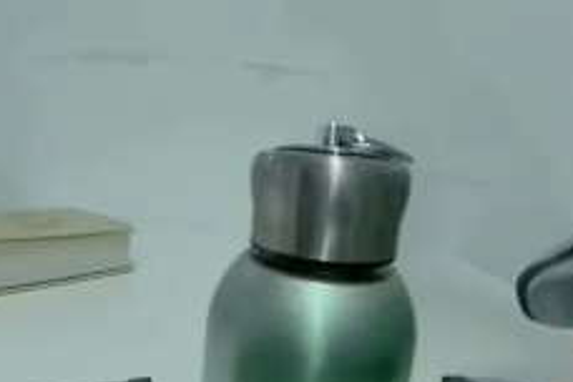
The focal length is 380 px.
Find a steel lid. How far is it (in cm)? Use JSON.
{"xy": [335, 199], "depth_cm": 10.4}
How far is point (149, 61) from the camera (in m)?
0.625
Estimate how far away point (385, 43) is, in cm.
65.2
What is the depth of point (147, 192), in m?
0.642
